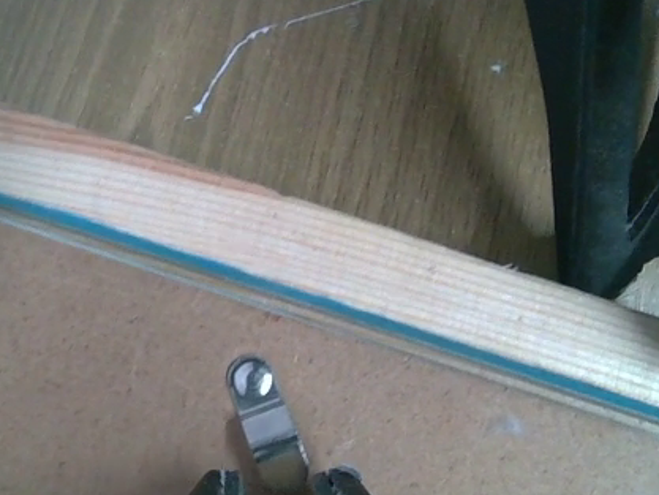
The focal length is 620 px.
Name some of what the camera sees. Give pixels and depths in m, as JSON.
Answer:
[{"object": "retaining clip", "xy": [266, 410], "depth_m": 0.098}]

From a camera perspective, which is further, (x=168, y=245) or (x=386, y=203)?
(x=386, y=203)

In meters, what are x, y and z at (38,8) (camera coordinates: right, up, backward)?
(-0.061, 0.050, -0.128)

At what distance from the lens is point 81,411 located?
0.097 meters

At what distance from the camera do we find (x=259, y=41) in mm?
132

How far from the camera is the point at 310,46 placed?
133mm

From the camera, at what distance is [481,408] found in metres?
0.104

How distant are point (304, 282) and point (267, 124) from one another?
0.140 feet

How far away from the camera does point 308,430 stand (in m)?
0.099

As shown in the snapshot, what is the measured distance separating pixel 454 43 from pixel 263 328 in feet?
0.249

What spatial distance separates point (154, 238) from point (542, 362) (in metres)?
0.064

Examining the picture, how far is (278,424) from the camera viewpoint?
9.7cm

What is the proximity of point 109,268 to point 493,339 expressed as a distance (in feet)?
0.211

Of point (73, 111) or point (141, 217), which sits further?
point (73, 111)

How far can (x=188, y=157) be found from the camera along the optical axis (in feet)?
0.403

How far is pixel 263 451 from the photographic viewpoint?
0.314 feet

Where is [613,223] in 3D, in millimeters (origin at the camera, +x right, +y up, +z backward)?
(49, 4, -113)
